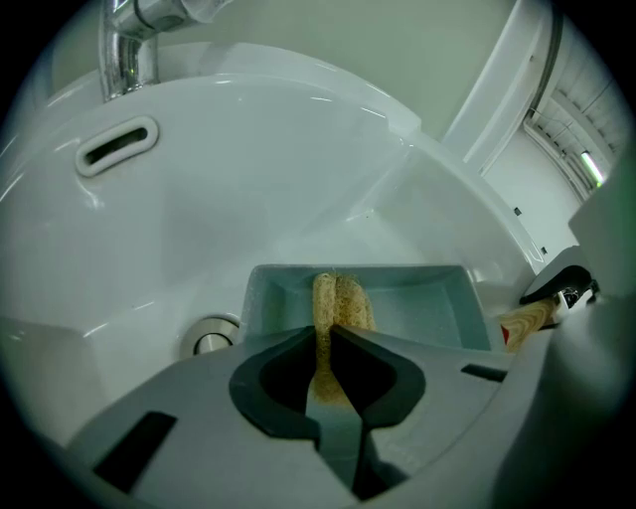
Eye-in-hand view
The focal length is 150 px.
(1) how much behind the loofah sponge at (342, 299) is pixel (391, 152)
Options: 0.022 meters | 0.011 meters | 0.087 meters | 0.044 meters
Solution: 0.044 meters
(2) Which object lies further away from the lens, pixel (451, 247) or pixel (401, 334)?
Options: pixel (401, 334) | pixel (451, 247)
Solution: pixel (451, 247)
(3) Compute the depth of pixel (334, 166) in camera coordinates.
Options: 1.348 meters | 0.130 meters | 0.284 meters | 0.619 meters
Solution: 0.130 meters
(4) If you measured from the camera, would pixel (196, 211) or pixel (259, 198) be closer?
Options: pixel (259, 198) | pixel (196, 211)
Solution: pixel (196, 211)
(5) Estimate depth: pixel (405, 244).
Options: 0.428 meters | 0.193 meters | 0.287 meters | 0.130 meters
Solution: 0.193 meters
